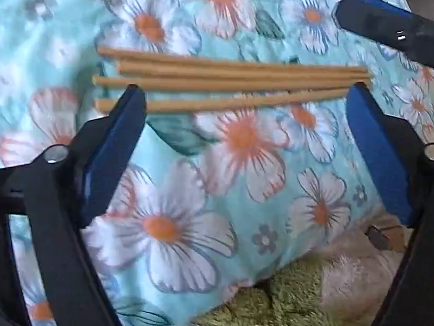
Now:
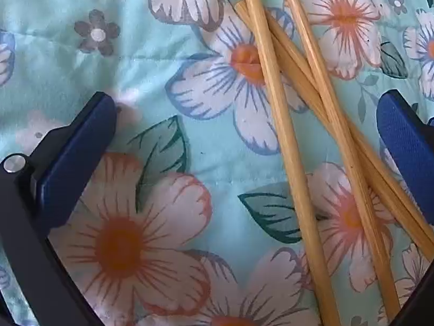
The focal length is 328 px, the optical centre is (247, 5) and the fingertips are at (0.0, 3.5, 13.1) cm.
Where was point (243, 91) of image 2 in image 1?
[146, 46]
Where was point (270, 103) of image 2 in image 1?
[167, 55]
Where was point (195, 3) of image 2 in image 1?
out of view
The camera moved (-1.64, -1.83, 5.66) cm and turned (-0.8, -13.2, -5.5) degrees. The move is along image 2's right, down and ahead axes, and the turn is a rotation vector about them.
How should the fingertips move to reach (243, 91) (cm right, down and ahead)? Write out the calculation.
In image 1: (146, 46)
Lens distortion: small
Without the rotation = (146, 46) rotated by (0.8, 13.2, 5.5) degrees = (221, 34)
Parallax in y = 34 - 91 = -57 px
Pixels from centre = 34 - 5 = 29 px
Depth = (focal length * move down - pixels from centre * move ahead) / parallax = (328 * (-1.83) - 29 * 5.66) / (-57) = (-600.24 - 164.14) / (-57) = -764.38 / (-57) = 13.4 cm
Right of the camera = (x - centre x) * depth / focal length = (243 - 247) * 13.4 / 328 = -0.2 cm
Down from the camera = (y - centre y) * depth / focal length = (91 - 5) * 13.4 / 328 = 3.5 cm
Offset = (right, down, depth) - fingertips = (-0.2, 3.5, 13.4) - (0.0, 3.5, 13.1) = (-0.2, 0.0, 0.3) cm
Between the fingers? yes
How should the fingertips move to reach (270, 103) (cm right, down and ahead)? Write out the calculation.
In image 1: (167, 55)
Lens distortion: small
Without the rotation = (167, 55) rotated by (0.8, 13.2, 5.5) degrees = (240, 45)
Parallax in y = 45 - 103 = -58 px
Pixels from centre = 45 - 5 = 40 px
Depth = (focal length * move down - pixels from centre * move ahead) / parallax = (328 * (-1.83) - 40 * 5.66) / (-58) = (-600.24 - 226.4) / (-58) = -826.64 / (-58) = 14.3 cm
Right of the camera: about 1.0 cm
Down from the camera: about 4.4 cm
Offset = (right, down, depth) - fingertips = (1.0, 4.4, 14.3) - (0.0, 3.5, 13.1) = (1.0, 0.9, 1.2) cm
Between the fingers? maybe
